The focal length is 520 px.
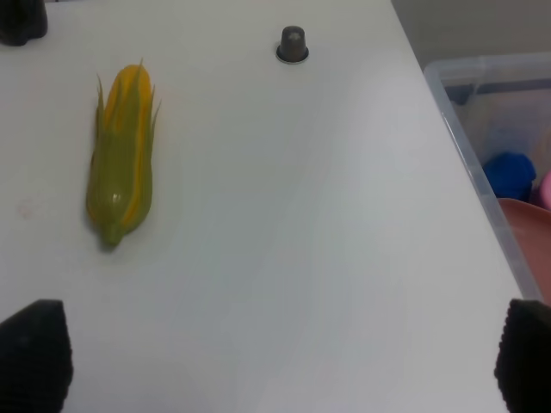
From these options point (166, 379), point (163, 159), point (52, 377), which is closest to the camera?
point (52, 377)

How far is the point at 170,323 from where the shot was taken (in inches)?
15.26

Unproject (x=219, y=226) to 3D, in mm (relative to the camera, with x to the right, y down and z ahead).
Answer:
(-46, 14, 437)

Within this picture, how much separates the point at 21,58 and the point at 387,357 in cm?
47.4

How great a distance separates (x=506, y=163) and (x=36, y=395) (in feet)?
2.17

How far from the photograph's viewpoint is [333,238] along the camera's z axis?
0.43m

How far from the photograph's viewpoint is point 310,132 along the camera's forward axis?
0.50 m

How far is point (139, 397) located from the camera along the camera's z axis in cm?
35.7

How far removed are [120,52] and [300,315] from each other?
13.89 inches

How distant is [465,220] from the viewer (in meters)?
0.44

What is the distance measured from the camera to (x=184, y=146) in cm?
48.8

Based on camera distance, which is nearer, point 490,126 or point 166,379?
point 166,379

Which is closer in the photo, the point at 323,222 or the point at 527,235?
the point at 323,222

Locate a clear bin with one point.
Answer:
[491,155]

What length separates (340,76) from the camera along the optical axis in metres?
0.55

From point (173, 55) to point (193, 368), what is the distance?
13.47 inches

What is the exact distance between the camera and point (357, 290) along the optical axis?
0.40 meters

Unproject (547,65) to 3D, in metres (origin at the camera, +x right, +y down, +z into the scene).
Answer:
(0.303, -0.159, 0.579)
